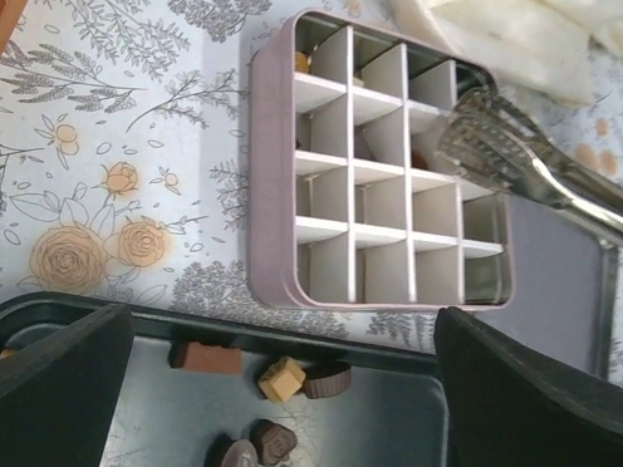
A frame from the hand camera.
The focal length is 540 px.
Prompt: How far forward of the tool tip is the black tray near <372, 432>, along the tool axis?
[A] 0.028m [B] 0.291m [C] 0.133m [D] 0.061m
Response: D

Prompt: The black tray near <372, 432>, left or right of the fingertips, and how much?
[A] right by 0.058m [B] left by 0.058m
Response: A

